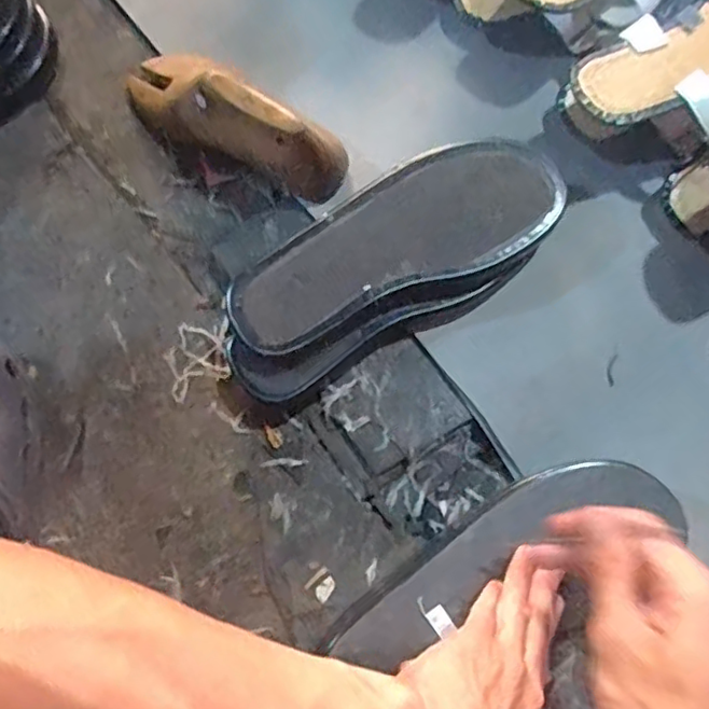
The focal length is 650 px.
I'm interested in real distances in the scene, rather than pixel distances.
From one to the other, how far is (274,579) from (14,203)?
1.273 feet

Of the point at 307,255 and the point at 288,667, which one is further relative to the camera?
the point at 307,255

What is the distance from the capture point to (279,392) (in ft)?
1.581

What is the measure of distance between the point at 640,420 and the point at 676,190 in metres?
0.182

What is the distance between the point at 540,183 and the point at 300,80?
0.256m

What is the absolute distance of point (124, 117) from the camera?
0.593 metres

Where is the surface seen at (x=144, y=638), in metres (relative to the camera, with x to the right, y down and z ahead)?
(-0.082, 0.111, 0.253)

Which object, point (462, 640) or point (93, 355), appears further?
point (93, 355)

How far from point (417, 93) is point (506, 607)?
0.425 metres

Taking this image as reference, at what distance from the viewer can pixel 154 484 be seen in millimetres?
515

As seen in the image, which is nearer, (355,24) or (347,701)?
(347,701)

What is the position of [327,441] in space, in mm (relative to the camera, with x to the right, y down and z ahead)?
(-21, 68, 507)

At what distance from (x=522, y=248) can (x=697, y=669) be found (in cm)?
28.6

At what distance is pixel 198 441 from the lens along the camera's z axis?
1.696 ft

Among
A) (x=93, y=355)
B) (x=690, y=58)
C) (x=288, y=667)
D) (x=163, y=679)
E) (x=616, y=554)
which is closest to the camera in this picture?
(x=163, y=679)

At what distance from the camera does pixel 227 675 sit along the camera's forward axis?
0.262m

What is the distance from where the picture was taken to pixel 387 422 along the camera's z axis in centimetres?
50.6

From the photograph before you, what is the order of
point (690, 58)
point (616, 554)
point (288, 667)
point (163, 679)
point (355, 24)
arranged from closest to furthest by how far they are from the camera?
point (163, 679) → point (288, 667) → point (616, 554) → point (690, 58) → point (355, 24)

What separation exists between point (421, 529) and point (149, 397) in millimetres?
242

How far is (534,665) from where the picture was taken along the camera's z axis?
0.362 metres

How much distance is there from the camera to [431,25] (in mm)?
572

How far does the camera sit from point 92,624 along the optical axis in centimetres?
24.5

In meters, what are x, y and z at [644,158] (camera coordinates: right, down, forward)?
(0.237, -0.159, 0.529)
